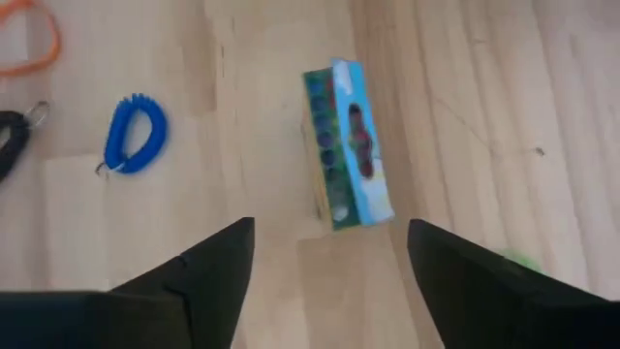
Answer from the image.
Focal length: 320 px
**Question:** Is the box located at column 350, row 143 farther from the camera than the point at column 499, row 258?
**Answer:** Yes.

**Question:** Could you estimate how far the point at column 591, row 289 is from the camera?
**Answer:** About 23 centimetres.

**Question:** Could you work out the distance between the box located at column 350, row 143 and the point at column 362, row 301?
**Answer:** About 14 centimetres.

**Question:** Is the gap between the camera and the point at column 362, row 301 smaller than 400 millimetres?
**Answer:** Yes.

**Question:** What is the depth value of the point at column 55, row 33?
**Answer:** About 24 centimetres.

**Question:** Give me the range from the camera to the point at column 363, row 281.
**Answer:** About 23 centimetres.

